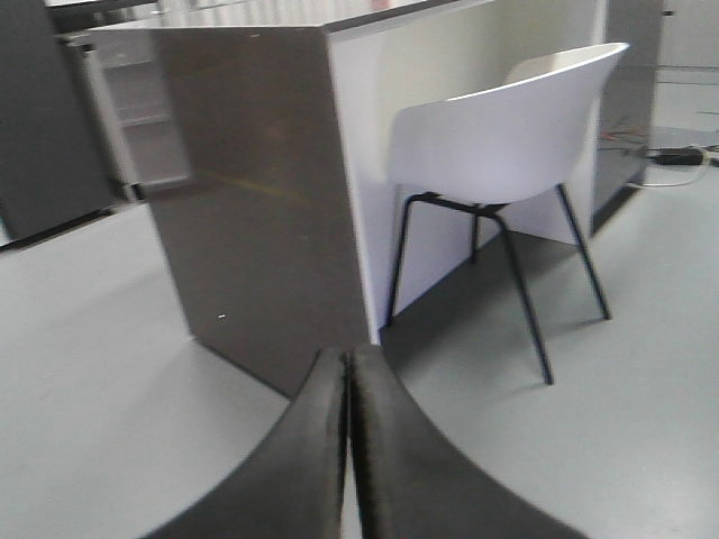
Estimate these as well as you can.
camera distance: the surface at (75, 182) less than the surface at (90, 328)?
=> no
What's the range from the camera to the surface at (420, 334)?
=> 5 ft
How far into the scene is the point seen at (45, 125), counting from the camera?
=> 8 ft
Camera distance of the surface at (516, 471)?
=> 4 ft
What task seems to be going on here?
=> No clear task is visible; the gripper isn't seen handling anything.
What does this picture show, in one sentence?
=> A white shell chair with thin black legs stands on a smooth grey floor beside a counter-like unit with a dark end panel, with a dark gripper part at the bottom edge of the view.
